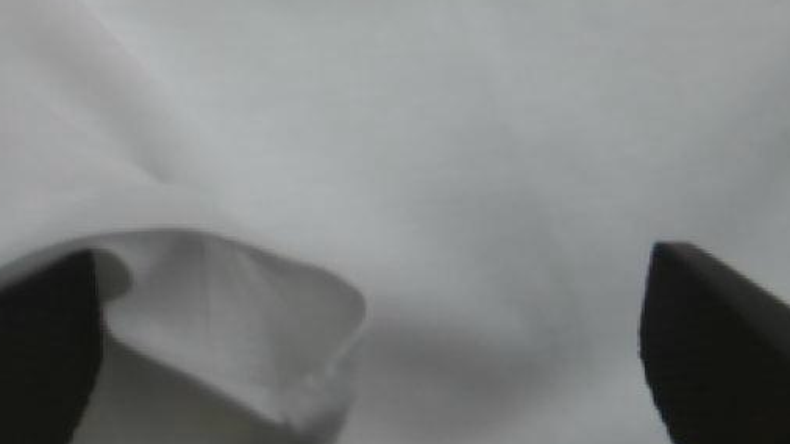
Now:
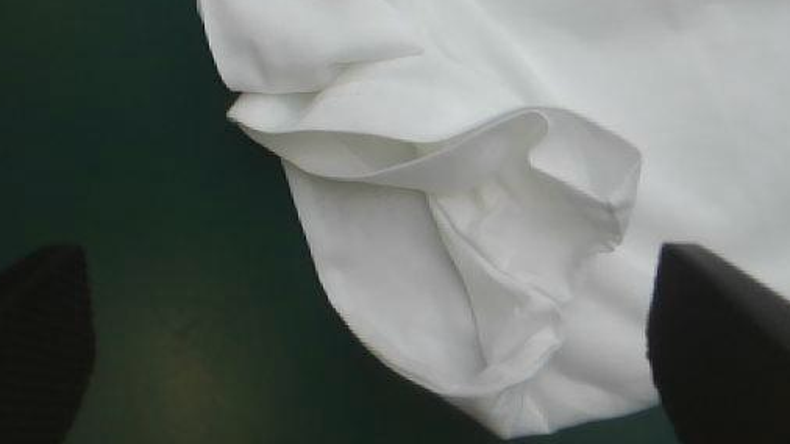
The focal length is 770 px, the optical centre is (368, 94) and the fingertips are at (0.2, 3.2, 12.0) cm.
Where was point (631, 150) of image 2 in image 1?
[347, 297]
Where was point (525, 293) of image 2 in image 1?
out of view
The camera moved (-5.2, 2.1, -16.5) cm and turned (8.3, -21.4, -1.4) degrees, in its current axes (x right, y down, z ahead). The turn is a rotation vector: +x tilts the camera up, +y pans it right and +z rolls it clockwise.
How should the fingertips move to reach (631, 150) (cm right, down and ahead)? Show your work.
Match in image 1: (347, 297)
Lens distortion: small
With the camera's turn undone = (347, 297) rotated by (-8.3, 21.4, 1.4) degrees = (646, 444)
Parallax in y = 444 − 150 = 294 px
Pixels from centre = 444 − 94 = 350 px
Depth = (focal length × move down − pixels from centre × move ahead) / parallax = (770 × 2.1 − 350 × (-16.5)) / 294 = (1617 − (-5775)) / 294 = 7392 / 294 = 25.1 cm
Right of the camera = (x − centre x) × depth / focal length = (631 − 368) × 25.1 / 770 = 8.6 cm
Down from the camera = (y − centre y) × depth / focal length = (150 − 94) × 25.1 / 770 = 1.8 cm
From the fingertips = (right, down, depth) − fingertips = (8.6, 1.8, 25.1) − (0.2, 3.2, 12.0) = (8.4, -1.4, 13.1) cm
If I closed now, would that point be between the fingertips? no
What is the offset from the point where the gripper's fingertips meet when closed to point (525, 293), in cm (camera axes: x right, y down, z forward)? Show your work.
Match in image 1: out of view, so can't triangulate
Estimated depth ≈ 27.1 cm
Right of the camera = (x − centre x) × depth / focal length = (525 − 368) × 27.1 / 770 = 5.5 cm
Down from the camera = (y − centre y) × depth / focal length = (293 − 94) × 27.1 / 770 = 7.0 cm
From the fingertips = (right, down, depth) − fingertips = (5.5, 7.0, 27.1) − (0.2, 3.2, 12.0) = (5.3, 3.8, 15.1) cm
If I closed now, would that point be between the fingertips? no
